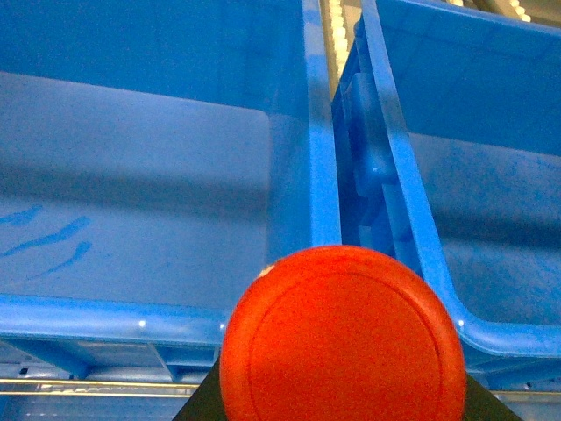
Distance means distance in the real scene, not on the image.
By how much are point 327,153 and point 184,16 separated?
0.231 m

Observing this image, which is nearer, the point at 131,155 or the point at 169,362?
the point at 169,362

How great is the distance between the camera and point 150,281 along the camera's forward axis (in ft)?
0.999

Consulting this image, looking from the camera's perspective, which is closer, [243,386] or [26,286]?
[243,386]

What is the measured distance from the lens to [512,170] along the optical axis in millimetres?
467

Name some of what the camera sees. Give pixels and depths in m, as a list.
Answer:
- red button [342,338]: 0.062 m

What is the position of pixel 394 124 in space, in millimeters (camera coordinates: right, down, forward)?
(68, -61, 223)

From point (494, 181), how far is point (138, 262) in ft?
1.416

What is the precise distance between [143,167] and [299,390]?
1.125ft

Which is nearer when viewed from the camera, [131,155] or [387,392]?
[387,392]

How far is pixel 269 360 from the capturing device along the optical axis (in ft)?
0.203

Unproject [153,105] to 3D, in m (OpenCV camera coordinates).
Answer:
(-0.149, -0.130, 0.396)

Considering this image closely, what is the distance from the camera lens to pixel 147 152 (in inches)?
14.49

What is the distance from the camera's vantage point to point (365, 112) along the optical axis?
0.248 meters

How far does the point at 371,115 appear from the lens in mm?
244

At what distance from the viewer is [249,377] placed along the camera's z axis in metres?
0.061

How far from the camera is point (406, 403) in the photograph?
0.199 feet

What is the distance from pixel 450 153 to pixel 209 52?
319mm
